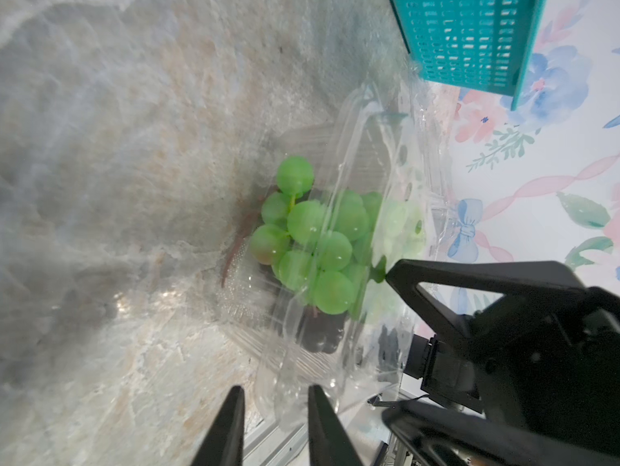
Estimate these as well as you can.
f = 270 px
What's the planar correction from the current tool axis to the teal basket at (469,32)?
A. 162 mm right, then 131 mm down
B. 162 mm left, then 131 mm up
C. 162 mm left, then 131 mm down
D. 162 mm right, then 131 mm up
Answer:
D. 162 mm right, then 131 mm up
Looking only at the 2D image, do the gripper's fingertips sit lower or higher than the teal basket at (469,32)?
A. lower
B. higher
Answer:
A. lower
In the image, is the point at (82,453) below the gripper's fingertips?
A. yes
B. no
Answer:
A. yes
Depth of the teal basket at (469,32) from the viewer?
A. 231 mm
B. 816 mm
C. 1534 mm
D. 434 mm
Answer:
A. 231 mm
